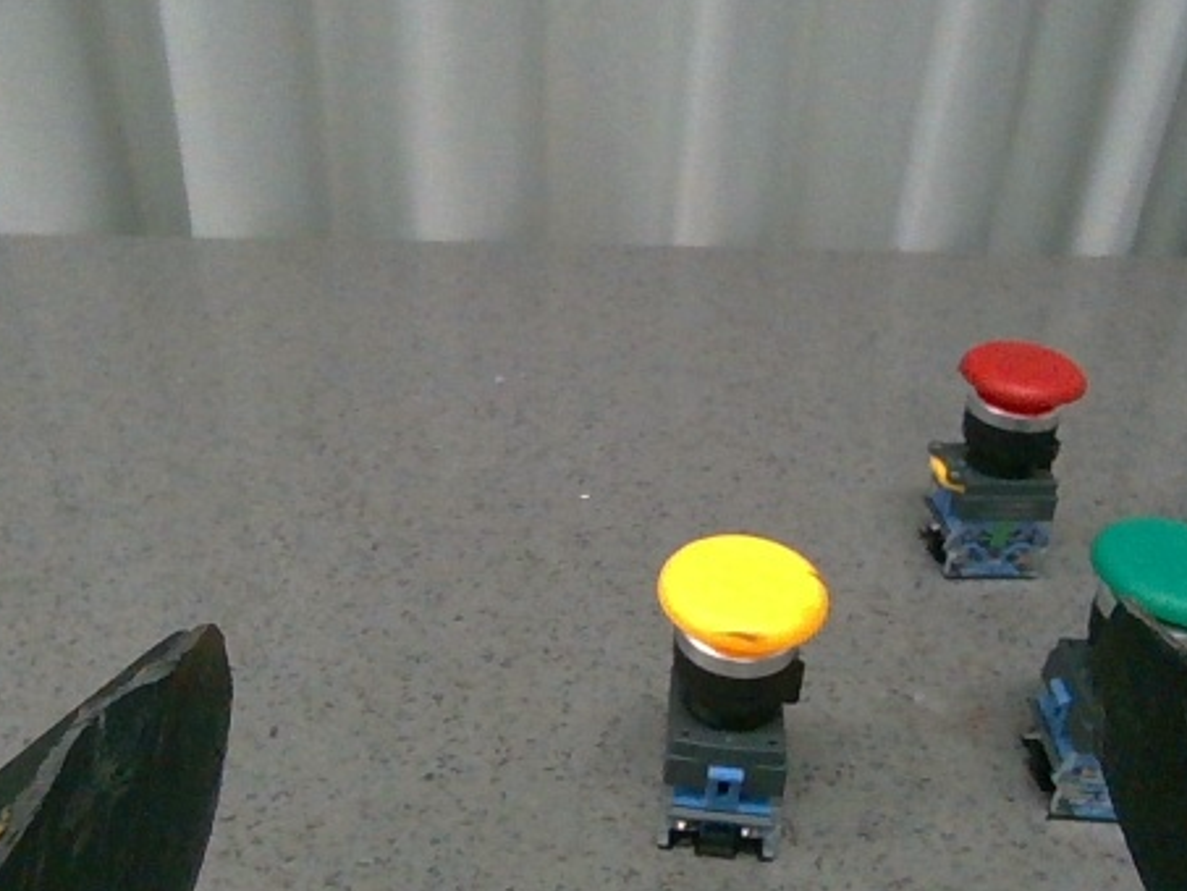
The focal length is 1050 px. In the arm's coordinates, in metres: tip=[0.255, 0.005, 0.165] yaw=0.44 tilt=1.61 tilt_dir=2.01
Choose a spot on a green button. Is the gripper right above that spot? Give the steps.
Green button: at (1183, 572)
Spot straight below the gripper: below the picture
Offset right in the picture ~ 0.144 m
Offset up in the picture ~ 0.120 m
Picture right, in the arm's axes = (cos(yaw), sin(yaw)) = (cos(0.44), sin(0.44)) = (0.905, 0.426)
Picture up, in the arm's axes = (-sin(yaw), cos(yaw)) = (-0.426, 0.905)
Move = offset right * picture right + offset up * picture up = 0.144 * (0.905, 0.426) + 0.120 * (-0.426, 0.905) = (0.079, 0.170) m
New position = tip + move = (0.255, 0.005) + (0.079, 0.170) = (0.334, 0.175) m
Distance to move = sqrt(0.079**2 + 0.170**2) = 0.187 m
Lined up (within 0.02 m)? 0.187 >= 0.02, so no
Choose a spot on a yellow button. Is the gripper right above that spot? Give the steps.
Yellow button: at (740, 680)
Spot straight below the gripper: below the picture
Offset right in the picture ~ 0.036 m
Offset up in the picture ~ 0.102 m
Picture right, in the arm's axes = (cos(yaw), sin(yaw)) = (cos(0.44), sin(0.44)) = (0.905, 0.426)
Picture up, in the arm's axes = (-sin(yaw), cos(yaw)) = (-0.426, 0.905)
Move = offset right * picture right + offset up * picture up = 0.036 * (0.905, 0.426) + 0.102 * (-0.426, 0.905) = (-0.011, 0.108) m
New position = tip + move = (0.255, 0.005) + (-0.011, 0.108) = (0.244, 0.113) m
Distance to move = sqrt((-0.011)**2 + 0.108**2) = 0.109 m
Lined up (within 0.02 m)? 0.109 >= 0.02, so no
